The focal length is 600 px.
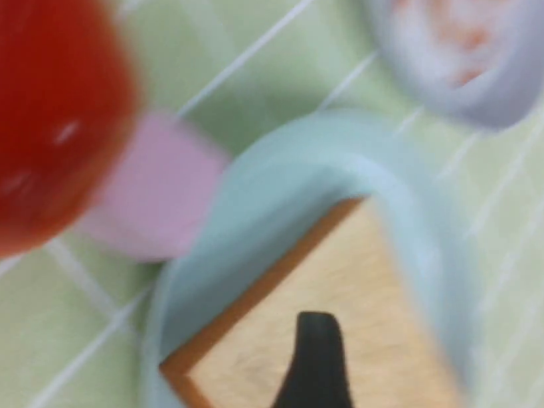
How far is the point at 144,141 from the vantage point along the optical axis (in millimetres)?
180

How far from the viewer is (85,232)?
0.647 feet

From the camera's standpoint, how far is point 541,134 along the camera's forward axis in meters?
0.42

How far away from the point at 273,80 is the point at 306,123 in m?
0.03

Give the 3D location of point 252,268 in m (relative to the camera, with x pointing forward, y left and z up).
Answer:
(0.249, 0.008, -0.027)

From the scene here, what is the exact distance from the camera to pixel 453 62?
341 millimetres

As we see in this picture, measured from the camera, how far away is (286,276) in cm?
23.6

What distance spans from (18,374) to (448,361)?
21.2 cm

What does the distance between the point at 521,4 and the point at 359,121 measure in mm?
187

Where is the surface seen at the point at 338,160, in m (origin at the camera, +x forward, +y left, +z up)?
(0.275, -0.030, 0.020)

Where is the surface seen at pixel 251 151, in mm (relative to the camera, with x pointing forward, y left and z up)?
(231, 8, 20)

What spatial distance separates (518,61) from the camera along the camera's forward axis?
15.25 inches

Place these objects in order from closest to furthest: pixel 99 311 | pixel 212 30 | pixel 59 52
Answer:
pixel 59 52 < pixel 99 311 < pixel 212 30

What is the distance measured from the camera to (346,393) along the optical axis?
8.4 centimetres

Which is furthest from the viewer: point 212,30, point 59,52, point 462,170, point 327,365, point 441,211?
point 462,170

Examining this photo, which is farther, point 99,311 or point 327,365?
point 99,311

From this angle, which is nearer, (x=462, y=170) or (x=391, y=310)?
(x=391, y=310)

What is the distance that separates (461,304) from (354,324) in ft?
0.30

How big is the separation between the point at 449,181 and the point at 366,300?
0.393ft

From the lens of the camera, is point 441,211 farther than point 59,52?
Yes

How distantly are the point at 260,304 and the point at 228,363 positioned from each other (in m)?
0.03

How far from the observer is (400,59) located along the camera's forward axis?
1.025 ft

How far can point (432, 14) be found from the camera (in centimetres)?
32.3
